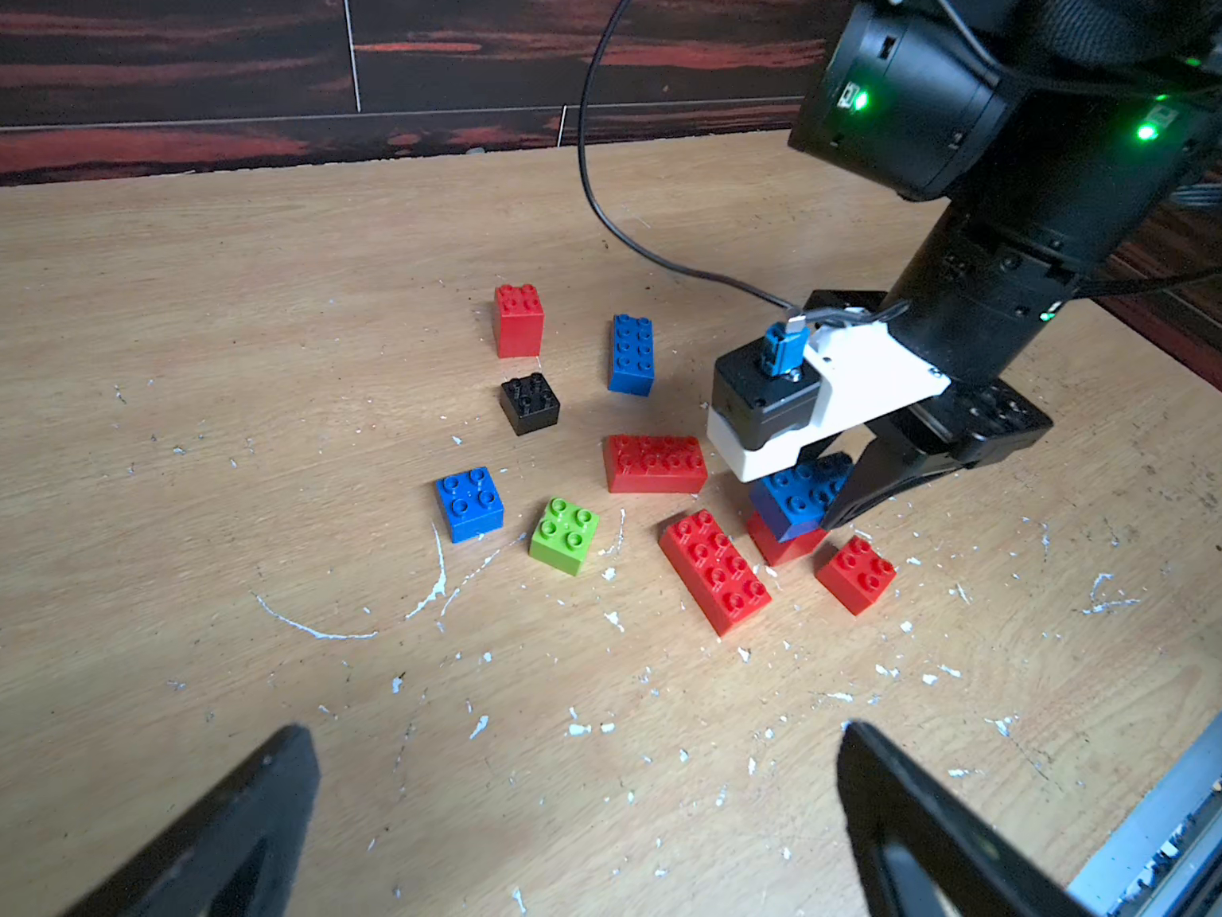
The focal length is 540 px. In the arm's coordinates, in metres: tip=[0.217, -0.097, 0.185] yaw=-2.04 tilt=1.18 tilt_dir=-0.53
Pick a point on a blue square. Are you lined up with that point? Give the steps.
Blue square: pixel (468, 493)
Where the gripper would land if lowered straight down: (497, 852)
Offset right in the image: about -0.029 m
Offset up in the image: about 0.158 m
Image right, in the arm's axes = (cos(yaw), sin(yaw)) = (cos(-2.04), sin(-2.04)) = (-0.452, -0.892)
Image up, in the arm's axes = (-sin(yaw), cos(yaw)) = (0.892, -0.452)
Move = offset right * image right + offset up * image up = -0.029 * (-0.452, -0.892) + 0.158 * (0.892, -0.452) = (0.154, -0.046) m
Goal = tip + move = (0.217, -0.097) + (0.154, -0.046) = (0.371, -0.143) m
Length of the move = sqrt(0.154^2 + (-0.046)^2) = 0.161 m
Lined up (within 0.02 m)? 0.161 >= 0.02, so no
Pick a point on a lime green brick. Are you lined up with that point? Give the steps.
Lime green brick: pixel (564, 530)
Where the gripper would land if lowered straight down: (497, 852)
Offset right in the image: about 0.027 m
Offset up in the image: about 0.141 m
Image right, in the arm's axes = (cos(yaw), sin(yaw)) = (cos(-2.04), sin(-2.04)) = (-0.452, -0.892)
Image up, in the arm's axes = (-sin(yaw), cos(yaw)) = (0.892, -0.452)
Move = offset right * image right + offset up * image up = 0.027 * (-0.452, -0.892) + 0.141 * (0.892, -0.452) = (0.114, -0.088) m
Goal = tip + move = (0.217, -0.097) + (0.114, -0.088) = (0.331, -0.185) m
Length of the move = sqrt(0.114^2 + (-0.088)^2) = 0.144 m
Lined up (within 0.02 m)? 0.144 >= 0.02, so no
